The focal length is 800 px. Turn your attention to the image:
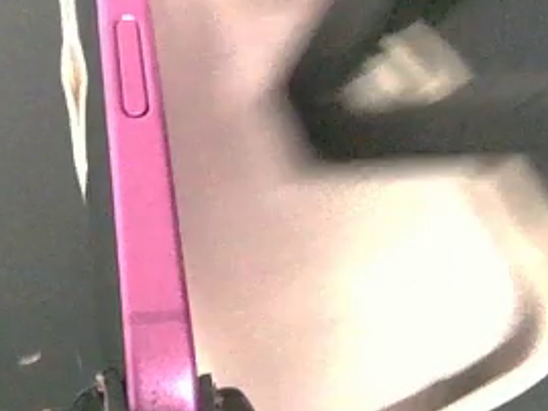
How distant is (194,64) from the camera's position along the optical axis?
0.129 metres

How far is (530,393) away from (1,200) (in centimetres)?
16.4

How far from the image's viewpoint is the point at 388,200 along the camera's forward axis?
116 mm

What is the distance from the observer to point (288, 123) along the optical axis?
12.5 centimetres

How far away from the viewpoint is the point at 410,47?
0.393ft

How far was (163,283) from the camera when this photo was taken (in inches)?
3.57

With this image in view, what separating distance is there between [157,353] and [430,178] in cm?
4.7

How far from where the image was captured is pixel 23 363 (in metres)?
0.226

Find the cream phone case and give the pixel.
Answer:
(379, 253)

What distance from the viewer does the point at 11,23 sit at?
0.947ft

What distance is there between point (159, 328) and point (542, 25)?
21.7cm

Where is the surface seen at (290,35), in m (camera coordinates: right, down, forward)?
(0.002, -0.027, 0.126)

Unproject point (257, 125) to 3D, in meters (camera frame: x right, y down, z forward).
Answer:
(-0.003, -0.013, 0.127)

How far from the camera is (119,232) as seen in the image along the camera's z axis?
9.3 cm

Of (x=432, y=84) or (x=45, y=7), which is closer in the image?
(x=432, y=84)

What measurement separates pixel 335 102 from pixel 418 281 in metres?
0.028
